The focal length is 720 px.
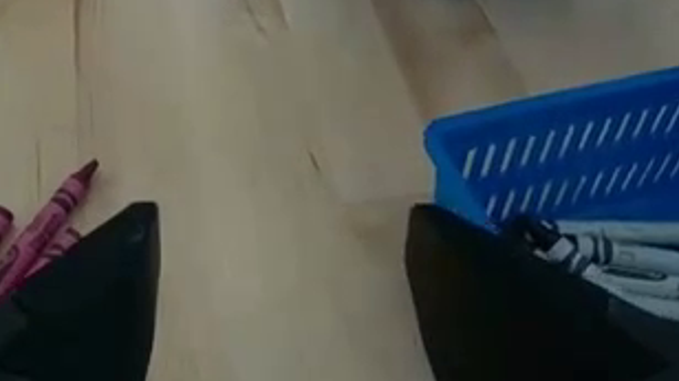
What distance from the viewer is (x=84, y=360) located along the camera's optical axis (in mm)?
66

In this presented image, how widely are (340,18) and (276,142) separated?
78 mm

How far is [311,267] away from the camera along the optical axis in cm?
24.1

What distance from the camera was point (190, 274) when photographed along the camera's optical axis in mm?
232

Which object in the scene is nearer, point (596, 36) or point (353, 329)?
point (353, 329)

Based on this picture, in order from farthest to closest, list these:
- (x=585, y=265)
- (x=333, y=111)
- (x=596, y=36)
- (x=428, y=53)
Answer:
(x=596, y=36)
(x=428, y=53)
(x=333, y=111)
(x=585, y=265)

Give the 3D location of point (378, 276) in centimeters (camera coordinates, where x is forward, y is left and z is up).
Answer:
(24.3, -1.2, -2.8)

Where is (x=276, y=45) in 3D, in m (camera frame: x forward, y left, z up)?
(0.300, 0.027, 0.062)

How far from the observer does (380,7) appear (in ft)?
1.065

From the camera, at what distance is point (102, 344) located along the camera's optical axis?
72 mm

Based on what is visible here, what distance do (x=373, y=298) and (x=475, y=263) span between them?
152mm

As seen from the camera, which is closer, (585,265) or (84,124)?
(585,265)

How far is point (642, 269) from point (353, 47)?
0.449 ft

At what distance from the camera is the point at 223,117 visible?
0.895 ft

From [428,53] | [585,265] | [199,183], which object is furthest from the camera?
[428,53]

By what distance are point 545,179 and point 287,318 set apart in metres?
0.096

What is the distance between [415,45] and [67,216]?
164mm

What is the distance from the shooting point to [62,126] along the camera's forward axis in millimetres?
258

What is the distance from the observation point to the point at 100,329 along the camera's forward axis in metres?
0.070

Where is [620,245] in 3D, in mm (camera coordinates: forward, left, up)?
(252, -90, -17)

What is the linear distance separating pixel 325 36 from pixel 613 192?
5.02 inches

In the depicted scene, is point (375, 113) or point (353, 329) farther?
point (375, 113)

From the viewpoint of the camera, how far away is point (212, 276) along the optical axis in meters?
0.233
